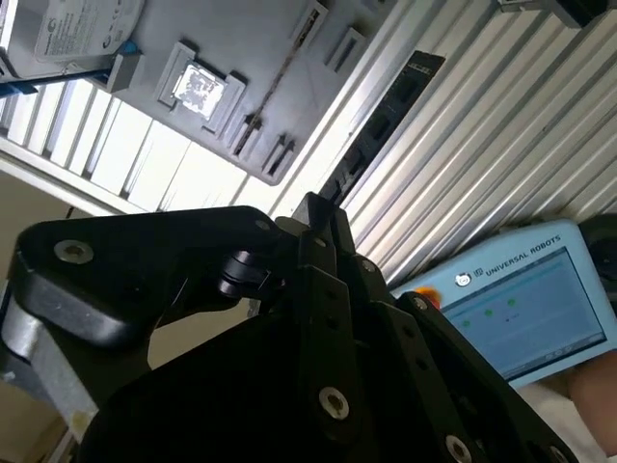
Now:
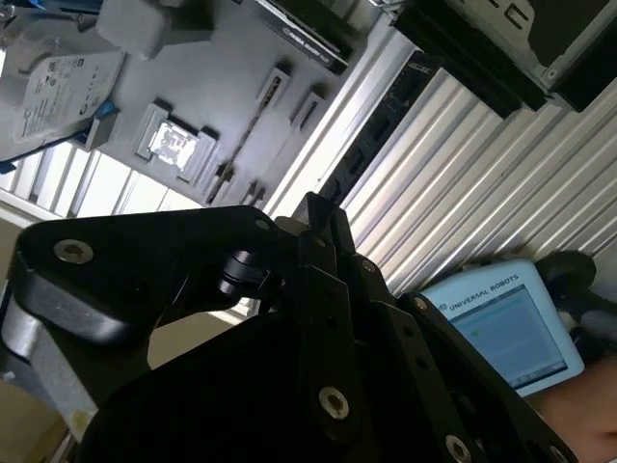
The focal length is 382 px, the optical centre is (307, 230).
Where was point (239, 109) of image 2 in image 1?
[270, 52]
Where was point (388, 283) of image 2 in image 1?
[420, 248]
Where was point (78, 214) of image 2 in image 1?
[93, 174]
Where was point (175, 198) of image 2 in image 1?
[199, 152]
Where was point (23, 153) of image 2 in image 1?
[45, 77]
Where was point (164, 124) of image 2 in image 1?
[190, 66]
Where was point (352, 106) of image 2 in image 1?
[390, 50]
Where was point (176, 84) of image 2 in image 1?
[204, 22]
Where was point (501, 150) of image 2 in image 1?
[546, 101]
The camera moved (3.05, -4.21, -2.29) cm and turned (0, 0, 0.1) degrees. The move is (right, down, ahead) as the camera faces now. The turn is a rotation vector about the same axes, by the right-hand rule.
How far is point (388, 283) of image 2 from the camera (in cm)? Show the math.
Same point in image 1: (420, 248)
Lens distortion: small
Corrected for the turn = (420, 248) rotated by (0, 0, -0.1) degrees = (420, 248)
Disparity in y = 248 - 283 = -35 px
Pixels from centre = 248 - 230 = 18 px
Depth = (focal length × move down - pixels from centre × move ahead) / disparity = (382 × (-4.21) - 18 × (-2.29)) / (-35) = (-1608.22 - (-41.22)) / (-35) = -1567 / (-35) = 44.8 cm
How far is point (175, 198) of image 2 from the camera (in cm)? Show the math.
Same point in image 1: (199, 152)
Lens distortion: small
Corrected for the turn = (199, 152) rotated by (0, 0, -0.1) degrees = (199, 152)
Disparity in y = 152 - 198 = -46 px
Pixels from centre = 152 - 230 = -78 px
Depth = (focal length × move down - pixels from centre × move ahead) / disparity = (382 × (-4.21) - (-78) × (-2.29)) / (-46) = (-1608.22 - 178.62) / (-46) = -1786.84 / (-46) = 38.8 cm
